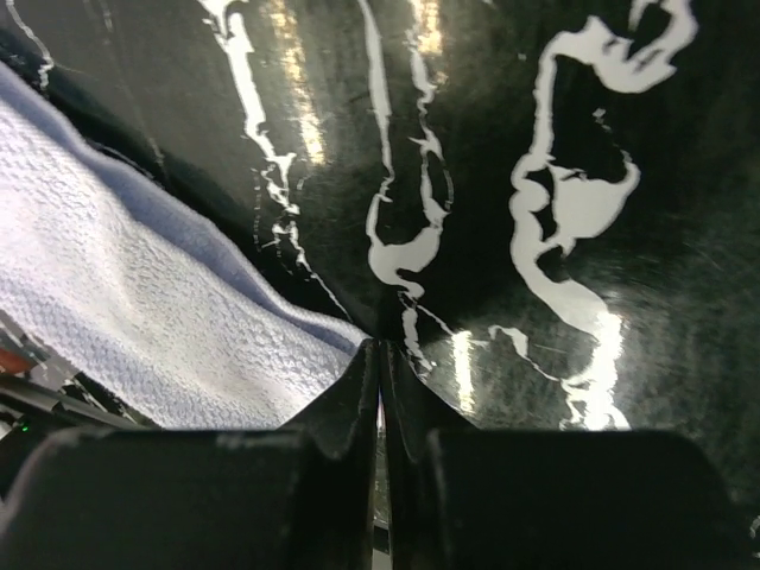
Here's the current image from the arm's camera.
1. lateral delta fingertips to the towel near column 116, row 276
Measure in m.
left: 0.092m
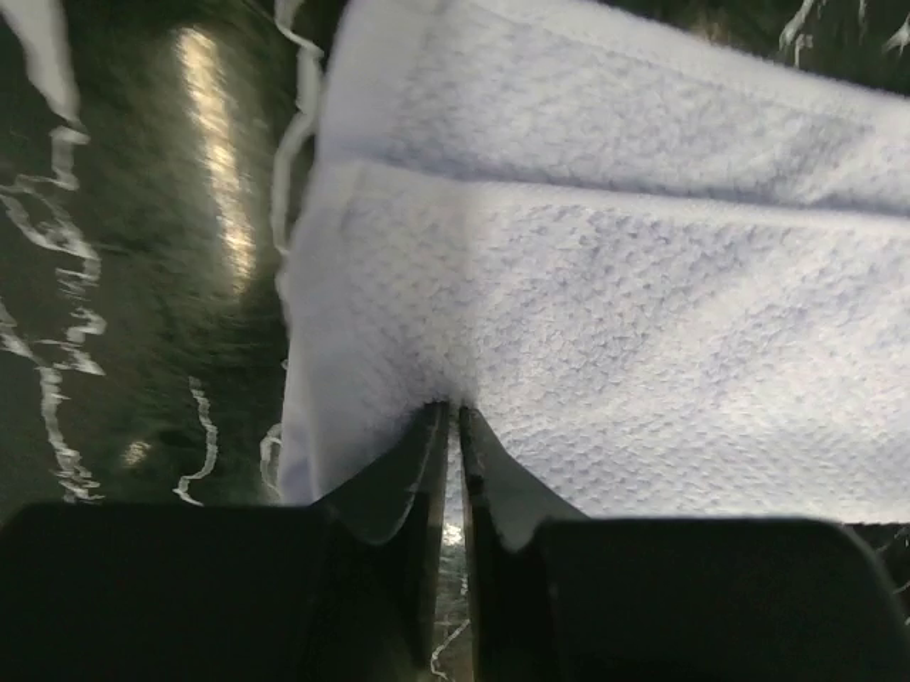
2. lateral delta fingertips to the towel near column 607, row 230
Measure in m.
right: 0.035m
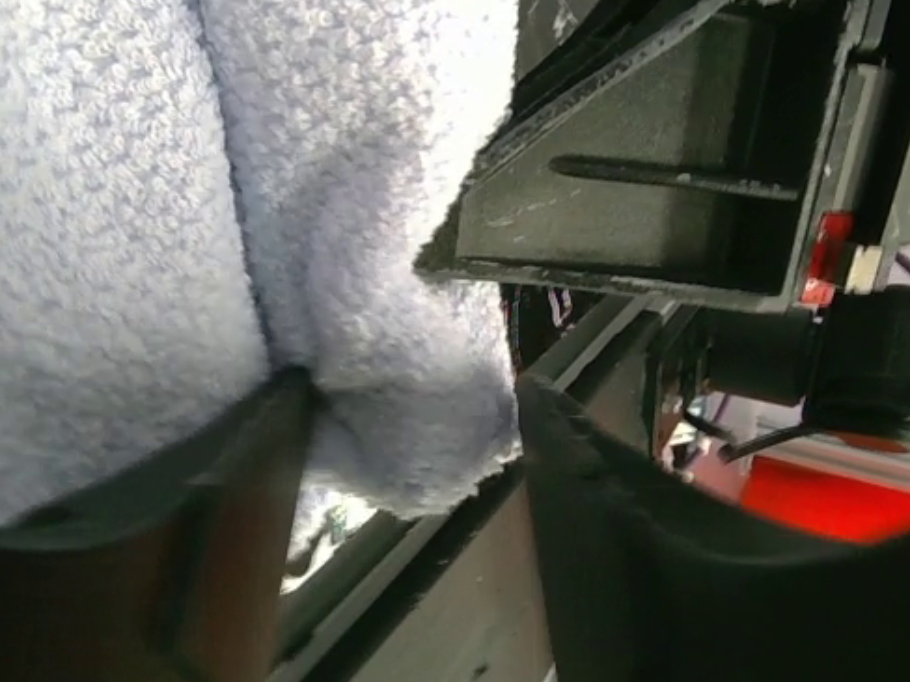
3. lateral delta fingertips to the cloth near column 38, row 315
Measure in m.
left: 0.055m
